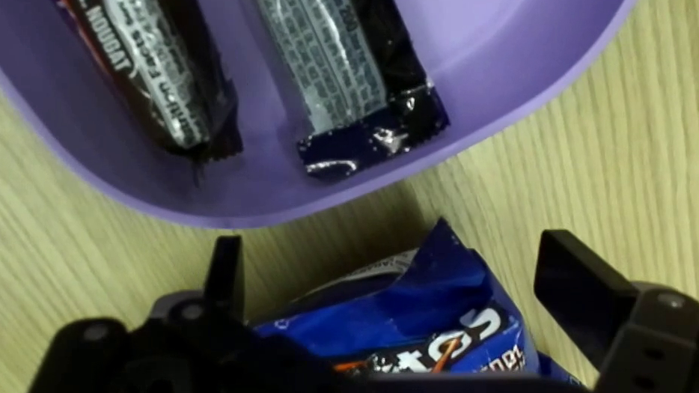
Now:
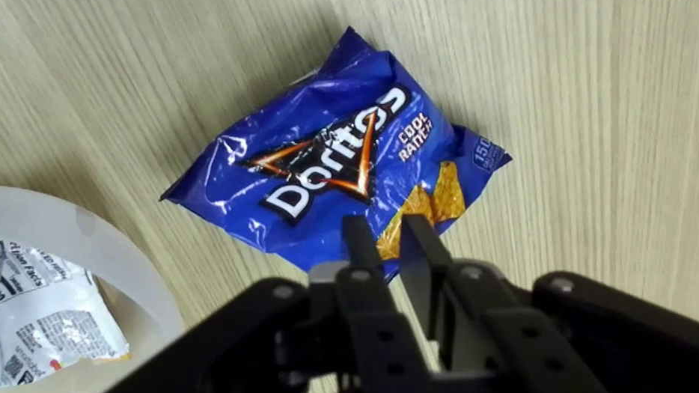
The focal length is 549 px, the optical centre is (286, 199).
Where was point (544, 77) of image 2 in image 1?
hidden
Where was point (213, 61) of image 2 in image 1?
hidden
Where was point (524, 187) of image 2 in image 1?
out of view
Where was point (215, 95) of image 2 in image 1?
hidden
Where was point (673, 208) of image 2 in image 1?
out of view
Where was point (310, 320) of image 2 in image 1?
on the gripper
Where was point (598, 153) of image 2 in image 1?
out of view
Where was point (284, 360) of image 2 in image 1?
on the gripper
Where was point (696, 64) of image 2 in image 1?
out of view
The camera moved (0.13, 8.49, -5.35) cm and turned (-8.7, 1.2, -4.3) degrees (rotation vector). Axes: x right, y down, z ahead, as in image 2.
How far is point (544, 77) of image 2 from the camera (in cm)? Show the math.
Same point in image 1: hidden, so can't triangulate
Estimated depth ≈ 29.8 cm
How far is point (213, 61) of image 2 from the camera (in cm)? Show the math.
Same point in image 1: hidden, so can't triangulate
Estimated depth ≈ 27.3 cm
